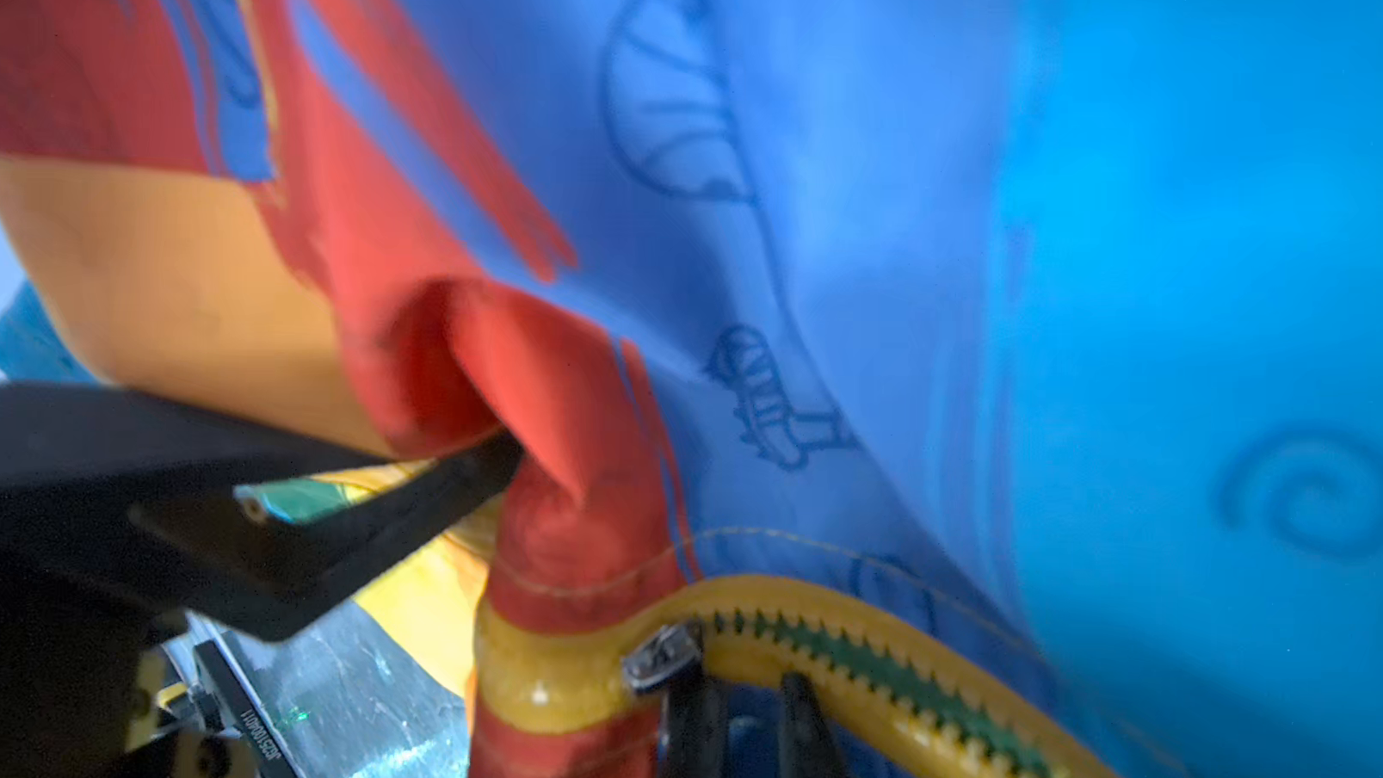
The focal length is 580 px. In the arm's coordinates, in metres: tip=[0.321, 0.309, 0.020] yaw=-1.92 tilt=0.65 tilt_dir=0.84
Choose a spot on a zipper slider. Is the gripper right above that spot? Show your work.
Zipper slider: pixel (663, 657)
Where the gripper would land: (742, 708)
Offset right in the picture ≈ -0.012 m
Offset up in the picture ≈ 0.007 m
Picture right, in the arm's axes = (cos(yaw), sin(yaw)) = (cos(-1.92), sin(-1.92)) = (-0.342, -0.940)
Picture up, in the arm's axes = (-sin(yaw), cos(yaw)) = (0.940, -0.342)
Move = offset right * picture right + offset up * picture up = -0.012 * (-0.342, -0.940) + 0.007 * (0.940, -0.342) = (0.011, 0.009) m
Goal = tip + move = (0.321, 0.309) + (0.011, 0.009) = (0.332, 0.318) m
Distance to move = sqrt(0.011^2 + 0.009^2) = 0.014 m
Lined up (within 0.02 m)? 0.014 < 0.02, so yes
